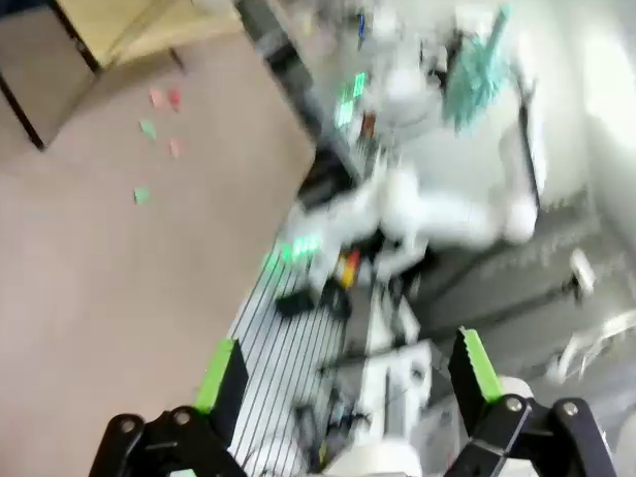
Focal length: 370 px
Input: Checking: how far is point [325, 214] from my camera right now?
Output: 42.2 inches
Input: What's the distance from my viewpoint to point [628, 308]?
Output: 97.5 inches
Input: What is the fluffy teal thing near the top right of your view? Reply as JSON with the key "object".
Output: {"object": "duster"}
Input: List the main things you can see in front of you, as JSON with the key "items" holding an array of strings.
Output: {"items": ["black gripper fingers with green pads", "white robot arm", "teal duster", "small pink and green scraps", "wooden tabletop", "green glowing lights", "pale floor"]}
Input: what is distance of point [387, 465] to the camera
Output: 14.5 inches
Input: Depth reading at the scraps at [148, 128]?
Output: 21.7 inches
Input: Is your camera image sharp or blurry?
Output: Most of the scene is blurry, while the gripper fingers look fairly sharp.
